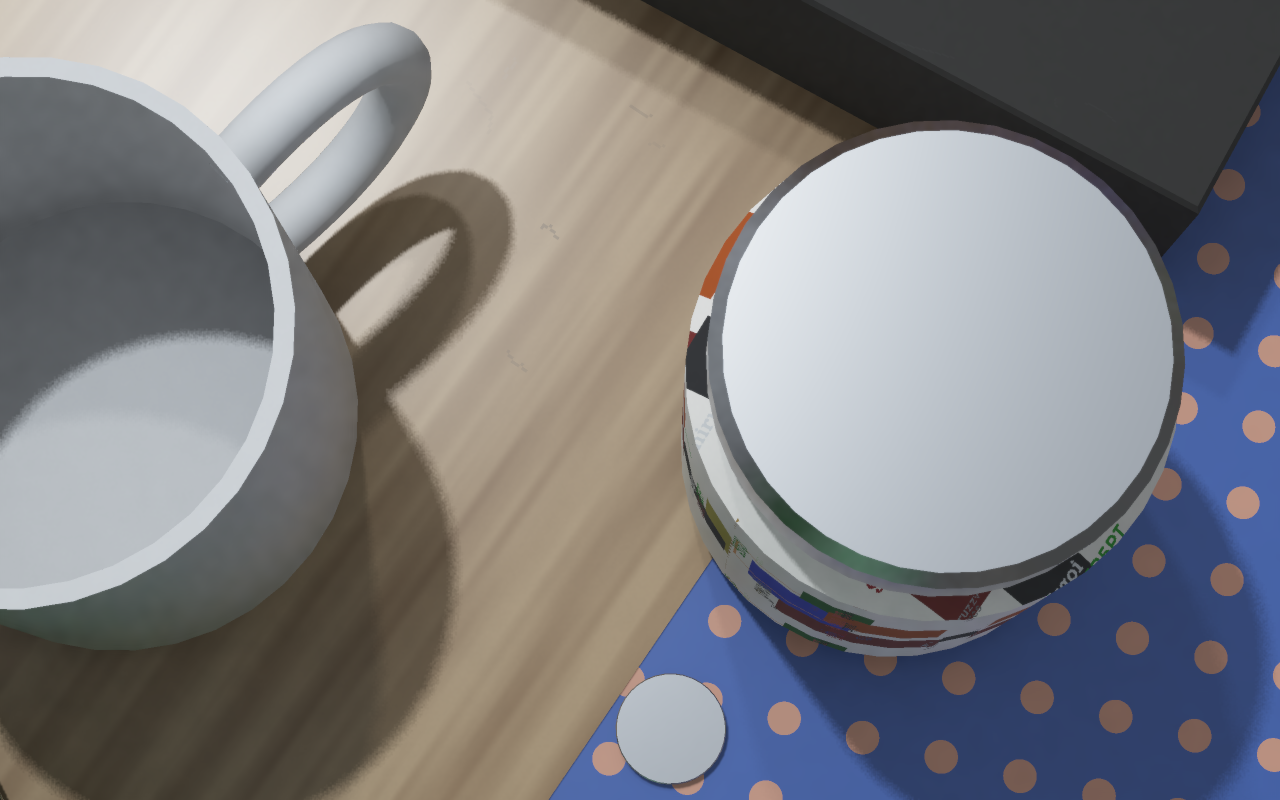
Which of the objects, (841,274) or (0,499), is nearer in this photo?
(841,274)

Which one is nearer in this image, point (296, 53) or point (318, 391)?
point (318, 391)

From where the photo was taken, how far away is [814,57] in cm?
44.8

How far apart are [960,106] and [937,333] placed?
8.2cm

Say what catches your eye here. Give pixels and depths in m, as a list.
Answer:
- coin (670,729): 0.448 m

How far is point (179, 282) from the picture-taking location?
0.459 m

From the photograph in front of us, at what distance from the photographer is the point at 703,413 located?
0.376m

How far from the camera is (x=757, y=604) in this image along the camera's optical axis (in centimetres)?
44.2

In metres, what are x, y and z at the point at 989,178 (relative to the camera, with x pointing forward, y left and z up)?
(0.363, -0.049, 0.031)

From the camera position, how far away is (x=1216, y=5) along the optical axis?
0.422 m

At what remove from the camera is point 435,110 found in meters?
0.468

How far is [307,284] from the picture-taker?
40.7 centimetres

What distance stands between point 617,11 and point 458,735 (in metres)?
0.133

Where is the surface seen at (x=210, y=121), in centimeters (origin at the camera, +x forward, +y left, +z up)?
(46.8, 7.7, 5.0)

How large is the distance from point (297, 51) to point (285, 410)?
0.111 meters

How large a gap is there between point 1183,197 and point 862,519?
0.097 metres

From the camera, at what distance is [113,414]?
45.5 centimetres
